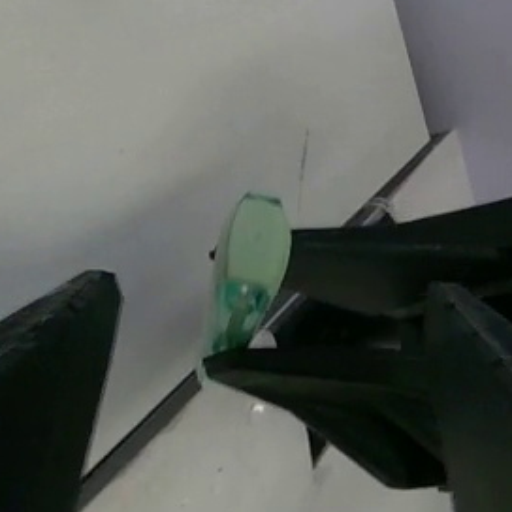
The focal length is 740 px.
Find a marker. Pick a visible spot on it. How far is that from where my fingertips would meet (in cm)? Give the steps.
Where the fingertips would meet: at (265, 294), depth ~ 14.9 cm
Marker: at (251, 272), depth ~ 14.7 cm
Ahead = object depth - fingertip depth = 14.7 - 14.9 = -0.2 cm
Right of the fingertips ~ -0.3 cm
Down from the fingertips ~ -0.5 cm
Straight-line distance = sqrt(ahead**2 + right**2 + down**2) = sqrt((-0.2)**2 + (-0.3)**2 + (-0.5)**2) = 0.6 cm
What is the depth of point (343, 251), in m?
0.18
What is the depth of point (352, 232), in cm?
18.6
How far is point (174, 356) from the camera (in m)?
0.43
